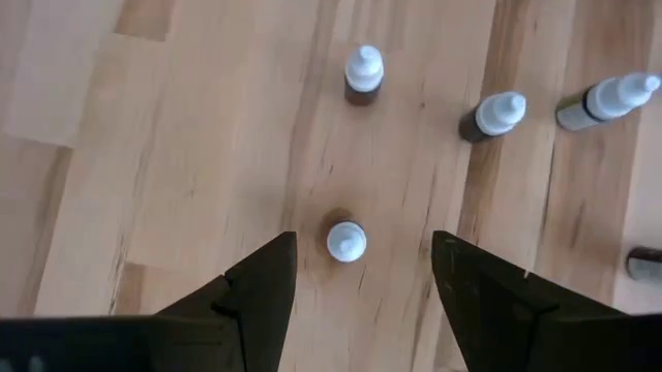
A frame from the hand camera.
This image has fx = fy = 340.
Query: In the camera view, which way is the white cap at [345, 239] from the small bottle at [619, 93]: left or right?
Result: Left.
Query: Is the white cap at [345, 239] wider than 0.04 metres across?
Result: No.
